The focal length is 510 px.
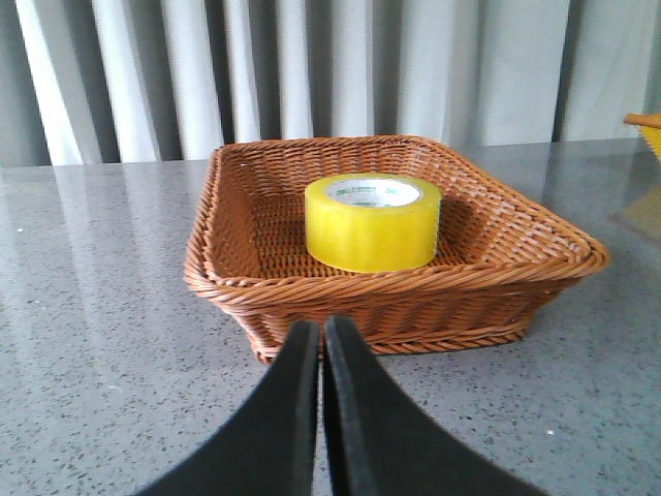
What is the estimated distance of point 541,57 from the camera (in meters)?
0.768

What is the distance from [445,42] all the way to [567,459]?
0.612 metres

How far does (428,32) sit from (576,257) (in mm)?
523

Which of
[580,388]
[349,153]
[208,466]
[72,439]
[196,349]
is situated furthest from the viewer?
[349,153]

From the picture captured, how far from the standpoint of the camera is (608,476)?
0.229 meters

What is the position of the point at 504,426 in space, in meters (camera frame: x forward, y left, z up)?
(0.258, -0.088, -0.101)

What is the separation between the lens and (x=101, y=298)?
383mm

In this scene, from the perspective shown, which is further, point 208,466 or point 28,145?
point 28,145

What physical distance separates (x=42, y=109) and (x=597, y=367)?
28.37 inches

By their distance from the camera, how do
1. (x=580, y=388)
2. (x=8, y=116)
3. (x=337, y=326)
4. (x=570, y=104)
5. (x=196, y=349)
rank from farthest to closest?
(x=570, y=104), (x=8, y=116), (x=196, y=349), (x=580, y=388), (x=337, y=326)

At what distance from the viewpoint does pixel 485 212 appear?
410 millimetres

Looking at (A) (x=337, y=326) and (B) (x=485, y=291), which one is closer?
(A) (x=337, y=326)

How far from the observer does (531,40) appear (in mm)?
758

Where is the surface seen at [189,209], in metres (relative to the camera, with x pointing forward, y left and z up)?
(0.556, 0.155, 0.018)

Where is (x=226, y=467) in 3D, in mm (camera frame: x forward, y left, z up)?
(63, 13, -30)

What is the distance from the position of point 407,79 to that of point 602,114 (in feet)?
1.059

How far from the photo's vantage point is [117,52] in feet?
2.253

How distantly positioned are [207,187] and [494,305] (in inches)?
9.67

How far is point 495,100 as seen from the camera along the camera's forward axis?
0.801 m

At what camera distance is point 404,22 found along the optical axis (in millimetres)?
732

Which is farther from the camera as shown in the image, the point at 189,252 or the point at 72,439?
the point at 189,252

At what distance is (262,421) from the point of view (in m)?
0.073

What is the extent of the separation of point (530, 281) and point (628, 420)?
84 mm
